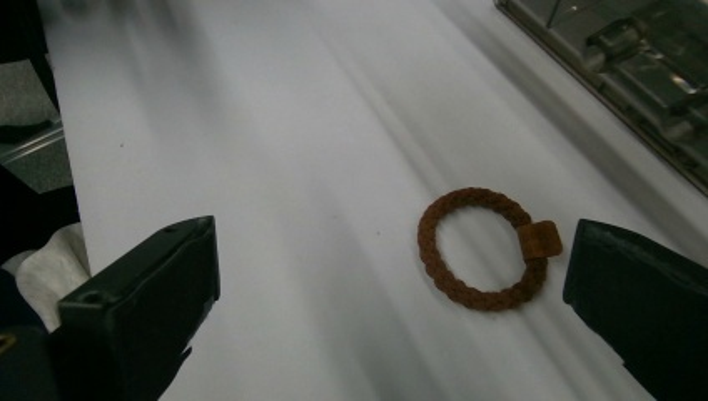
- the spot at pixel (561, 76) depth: 19 centimetres
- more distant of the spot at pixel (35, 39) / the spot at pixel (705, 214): the spot at pixel (35, 39)
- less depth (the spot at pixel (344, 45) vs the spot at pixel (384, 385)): the spot at pixel (384, 385)
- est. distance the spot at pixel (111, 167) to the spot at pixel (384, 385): 18 centimetres
